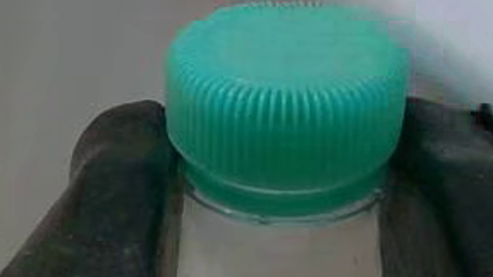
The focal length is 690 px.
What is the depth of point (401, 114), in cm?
8.3
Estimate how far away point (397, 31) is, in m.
0.086
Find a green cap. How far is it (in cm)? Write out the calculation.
Location: (284, 100)
Opposite edges: (167, 110), (404, 110)
Size in pixels = 404 - 167 = 237 px
Actual size ≈ 2.8 cm
Depth = focal length · actual size / size in pixels = 690 · 2.8 / 237 = 8.2 cm
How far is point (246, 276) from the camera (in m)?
0.089
